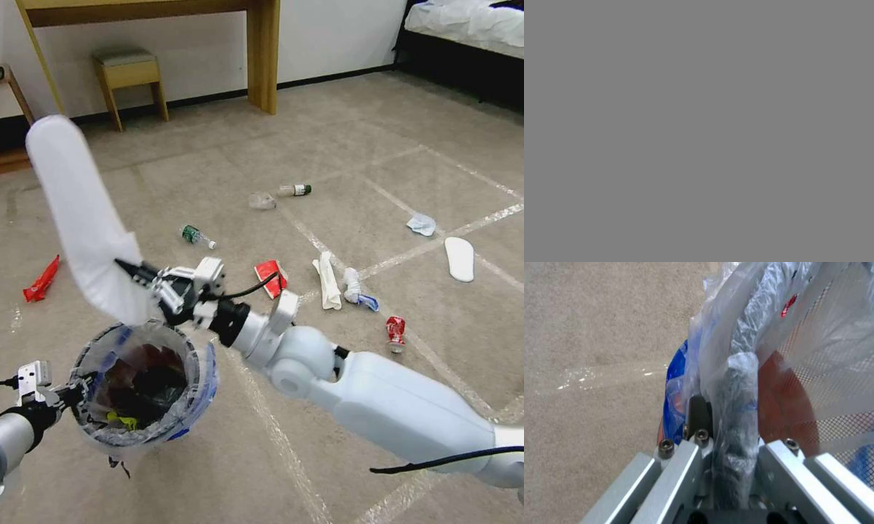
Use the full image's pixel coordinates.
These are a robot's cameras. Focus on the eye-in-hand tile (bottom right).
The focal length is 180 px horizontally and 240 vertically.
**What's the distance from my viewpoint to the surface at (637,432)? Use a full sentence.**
The distance between the camera and the surface at (637,432) comes out to 41.3 cm.

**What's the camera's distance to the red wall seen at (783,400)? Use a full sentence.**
The camera sees the red wall seen at (783,400) at a depth of 22.7 cm.

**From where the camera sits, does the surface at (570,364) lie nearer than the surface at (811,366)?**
no

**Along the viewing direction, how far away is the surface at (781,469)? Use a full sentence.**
Relative to the camera, the surface at (781,469) sits at a depth of 7.4 cm.

